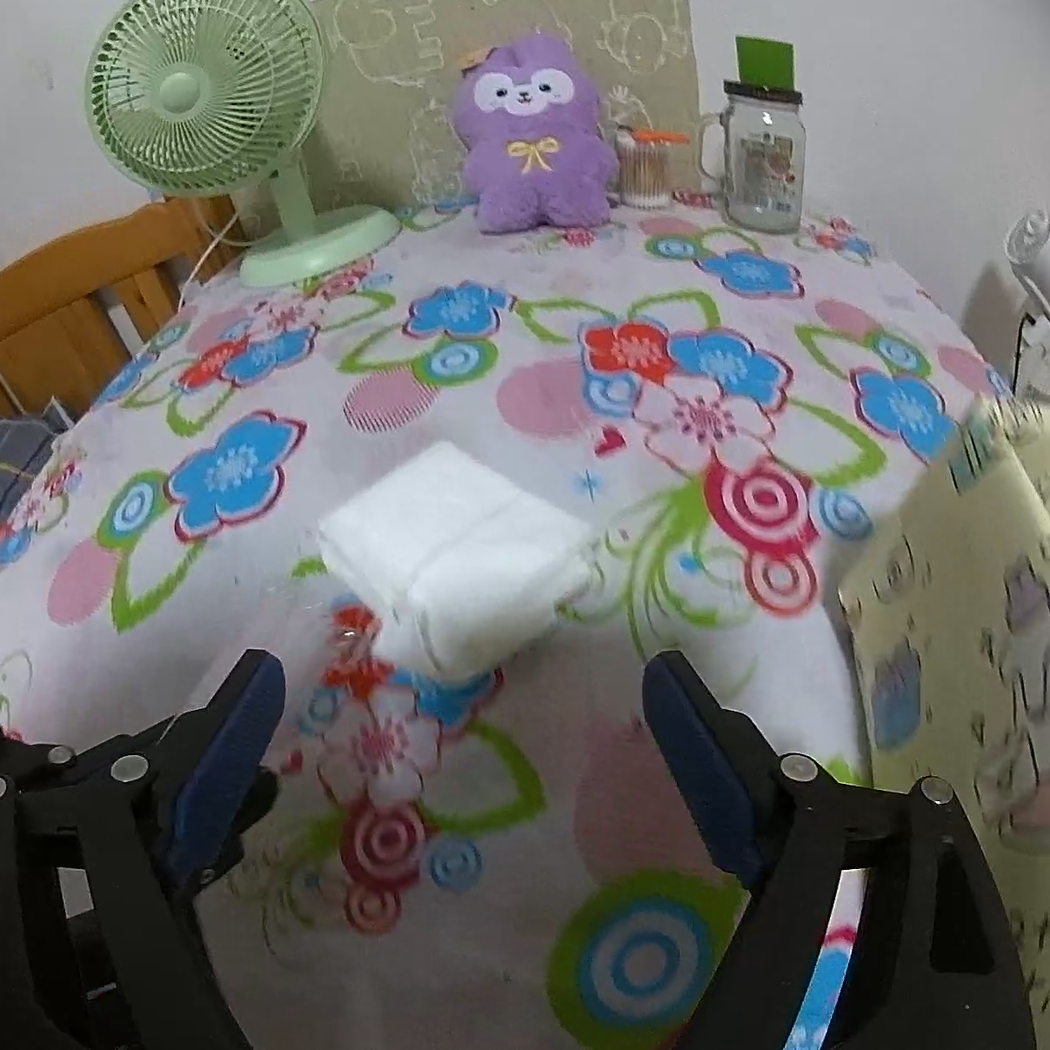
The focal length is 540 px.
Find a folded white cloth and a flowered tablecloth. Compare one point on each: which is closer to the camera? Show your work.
Folded white cloth: at (458, 551), depth: about 17.1 cm
Flowered tablecloth: at (641, 789), depth: about 13.5 cm
Depths: 13.5 < 17.1
Closer: flowered tablecloth
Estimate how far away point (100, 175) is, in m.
0.500
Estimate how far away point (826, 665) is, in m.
0.144
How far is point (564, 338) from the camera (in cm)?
29.1
